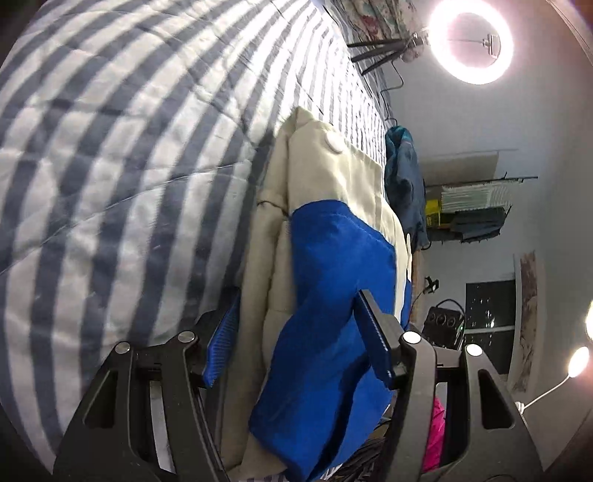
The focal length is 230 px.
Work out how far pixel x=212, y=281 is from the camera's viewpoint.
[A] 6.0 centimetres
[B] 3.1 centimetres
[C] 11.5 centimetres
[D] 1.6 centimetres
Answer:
C
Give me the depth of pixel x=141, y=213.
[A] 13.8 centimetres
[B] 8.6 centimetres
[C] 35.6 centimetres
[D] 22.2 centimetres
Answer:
B
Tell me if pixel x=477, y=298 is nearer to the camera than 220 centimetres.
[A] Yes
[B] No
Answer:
B
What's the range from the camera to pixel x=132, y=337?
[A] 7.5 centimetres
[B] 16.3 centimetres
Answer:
A
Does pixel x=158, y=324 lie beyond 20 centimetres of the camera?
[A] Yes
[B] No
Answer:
B
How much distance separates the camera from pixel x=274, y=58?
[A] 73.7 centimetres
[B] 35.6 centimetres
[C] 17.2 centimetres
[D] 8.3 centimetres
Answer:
C
